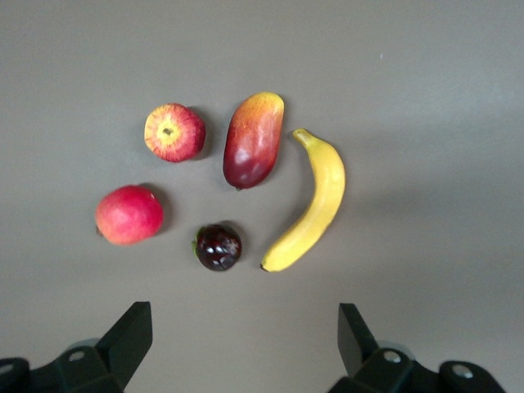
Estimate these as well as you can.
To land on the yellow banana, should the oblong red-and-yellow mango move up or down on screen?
down
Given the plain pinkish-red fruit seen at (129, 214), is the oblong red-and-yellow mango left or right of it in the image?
right
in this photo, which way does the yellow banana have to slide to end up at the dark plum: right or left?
left
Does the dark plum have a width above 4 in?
no
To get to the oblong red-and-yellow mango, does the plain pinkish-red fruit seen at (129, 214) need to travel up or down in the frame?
up
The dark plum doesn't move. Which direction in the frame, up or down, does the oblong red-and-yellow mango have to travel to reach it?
down
